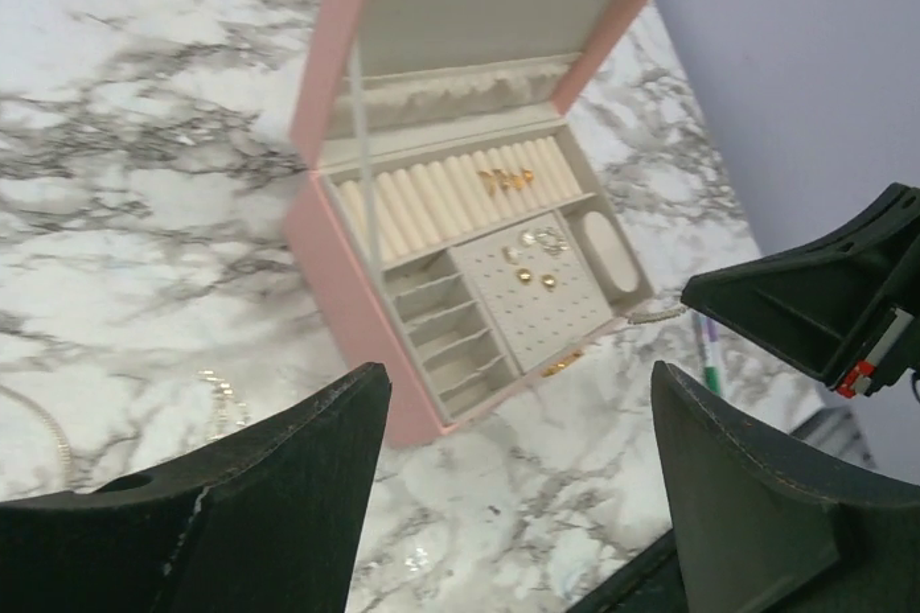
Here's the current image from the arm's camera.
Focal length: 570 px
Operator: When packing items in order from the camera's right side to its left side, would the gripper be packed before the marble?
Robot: Yes.
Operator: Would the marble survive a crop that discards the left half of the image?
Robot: No.
